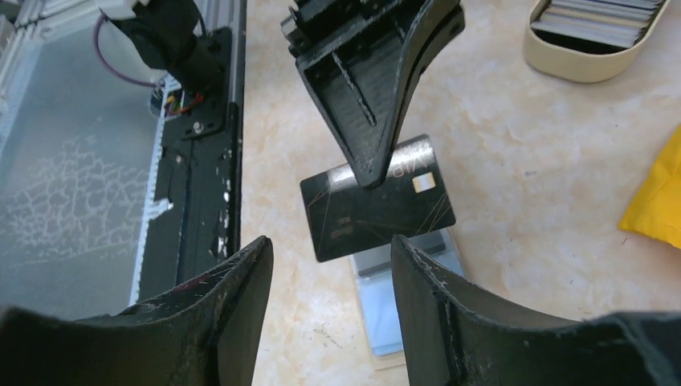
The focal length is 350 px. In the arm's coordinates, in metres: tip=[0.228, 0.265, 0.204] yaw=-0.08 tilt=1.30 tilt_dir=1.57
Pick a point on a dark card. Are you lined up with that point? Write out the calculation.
Dark card: at (358, 215)
Where the gripper would land, going straight down: (393, 301)
Offset right in the picture ≈ 0.002 m
Offset up in the picture ≈ 0.029 m
Picture right, in the arm's axes = (cos(yaw), sin(yaw)) = (cos(-0.08), sin(-0.08)) = (0.997, -0.080)
Picture up, in the arm's axes = (-sin(yaw), cos(yaw)) = (0.080, 0.997)
Move = offset right × picture right + offset up × picture up = 0.002 × (0.997, -0.080) + 0.029 × (0.080, 0.997) = (0.004, 0.029) m
New position = tip + move = (0.228, 0.265) + (0.004, 0.029) = (0.232, 0.294) m
Length of the move = √(0.004² + 0.029²) = 0.029 m
Lined up (within 0.02 m)? 0.029 ≥ 0.02, so no
